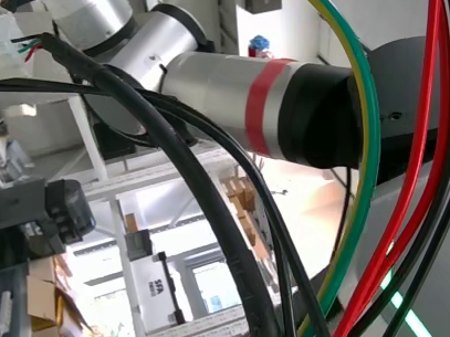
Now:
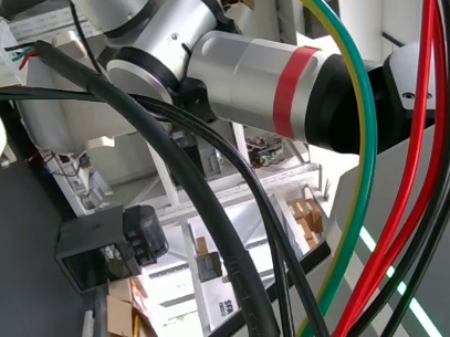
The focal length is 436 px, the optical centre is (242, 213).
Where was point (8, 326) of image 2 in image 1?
out of view
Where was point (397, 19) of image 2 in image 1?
[337, 0]
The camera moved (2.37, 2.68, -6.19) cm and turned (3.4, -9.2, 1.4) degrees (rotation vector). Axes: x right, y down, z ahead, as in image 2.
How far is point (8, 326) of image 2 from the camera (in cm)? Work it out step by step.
Same point in image 1: out of view, so can't triangulate
Depth by eye ≈ 195.8 cm
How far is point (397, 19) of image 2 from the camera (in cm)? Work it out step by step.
Same point in image 1: (337, 0)
Lens distortion: small
Corrected for the turn = (337, 0) rotated by (-3.4, 9.2, -1.4) degrees = (405, 19)
Disparity in x = 405 − 397 = 8 px, too small to triangulate
Depth by eye ≈ 298.2 cm
